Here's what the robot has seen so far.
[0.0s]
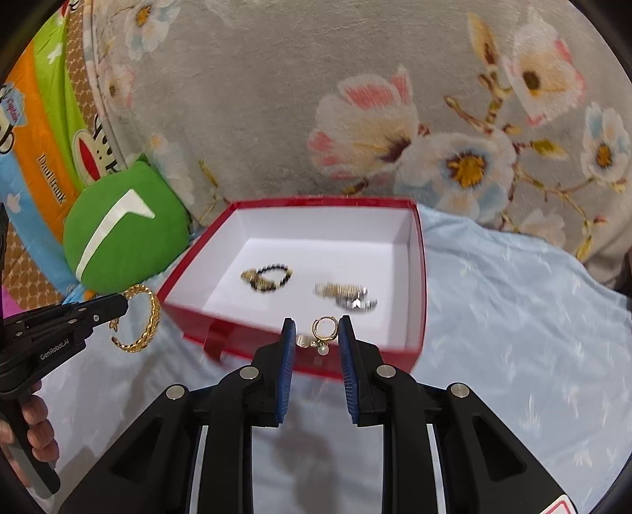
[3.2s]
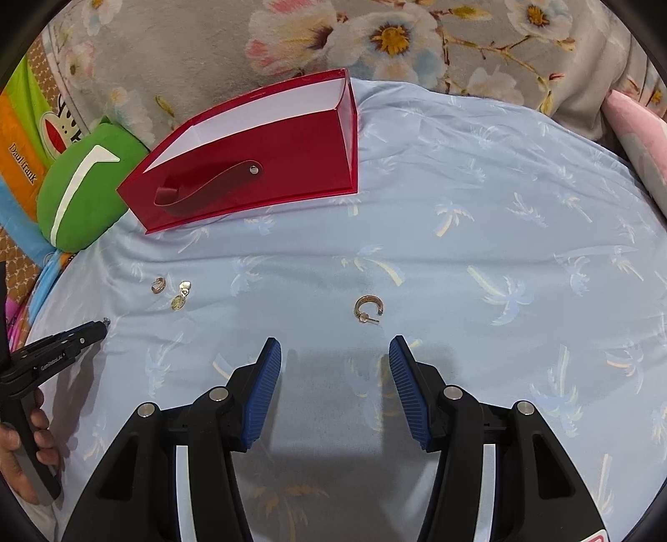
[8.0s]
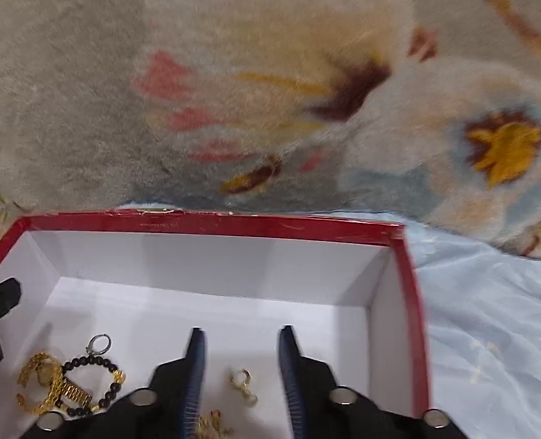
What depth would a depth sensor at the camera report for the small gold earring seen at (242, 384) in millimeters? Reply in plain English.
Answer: Around 198 mm.
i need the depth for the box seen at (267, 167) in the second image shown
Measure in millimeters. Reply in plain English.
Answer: Estimated at 238 mm.
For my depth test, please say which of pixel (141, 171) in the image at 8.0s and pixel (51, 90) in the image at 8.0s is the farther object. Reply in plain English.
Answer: Pixel (141, 171) in the image at 8.0s.
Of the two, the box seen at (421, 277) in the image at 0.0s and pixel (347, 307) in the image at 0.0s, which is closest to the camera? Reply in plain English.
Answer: the box seen at (421, 277) in the image at 0.0s
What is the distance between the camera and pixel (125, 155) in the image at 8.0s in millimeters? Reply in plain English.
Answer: Looks like 239 mm.
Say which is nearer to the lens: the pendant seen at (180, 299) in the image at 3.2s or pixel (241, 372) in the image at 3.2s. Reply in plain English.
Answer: I'd say pixel (241, 372) in the image at 3.2s.
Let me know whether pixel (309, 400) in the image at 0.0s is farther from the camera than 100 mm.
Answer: yes
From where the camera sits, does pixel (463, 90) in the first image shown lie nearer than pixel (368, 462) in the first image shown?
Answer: no
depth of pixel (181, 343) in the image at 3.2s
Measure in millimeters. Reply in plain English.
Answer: I'd say 166 mm.
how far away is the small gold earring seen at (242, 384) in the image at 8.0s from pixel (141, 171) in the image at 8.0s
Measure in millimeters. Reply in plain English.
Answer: Just about 191 mm.
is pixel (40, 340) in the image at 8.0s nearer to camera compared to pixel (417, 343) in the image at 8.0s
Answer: no
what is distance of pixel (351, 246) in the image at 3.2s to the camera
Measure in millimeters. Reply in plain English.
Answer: Looks like 201 mm.
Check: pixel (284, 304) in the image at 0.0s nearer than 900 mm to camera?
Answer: yes
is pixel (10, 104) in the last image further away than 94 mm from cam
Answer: yes
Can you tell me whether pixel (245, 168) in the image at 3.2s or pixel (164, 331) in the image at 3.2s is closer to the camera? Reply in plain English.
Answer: Pixel (164, 331) in the image at 3.2s, it seems.
